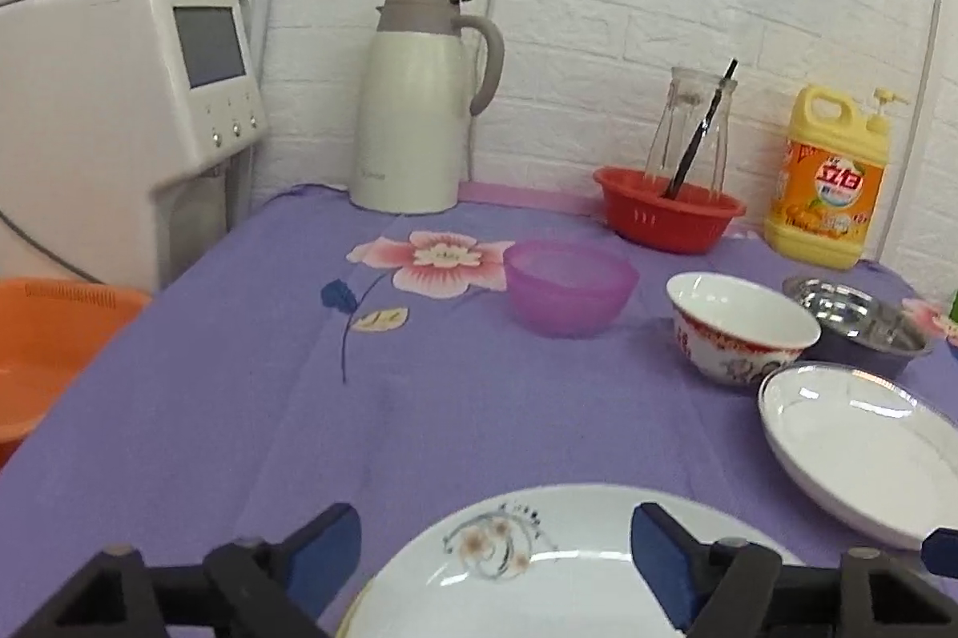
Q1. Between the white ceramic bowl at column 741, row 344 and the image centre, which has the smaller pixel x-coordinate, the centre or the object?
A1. the centre

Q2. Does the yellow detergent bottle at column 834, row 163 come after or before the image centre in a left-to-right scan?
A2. after

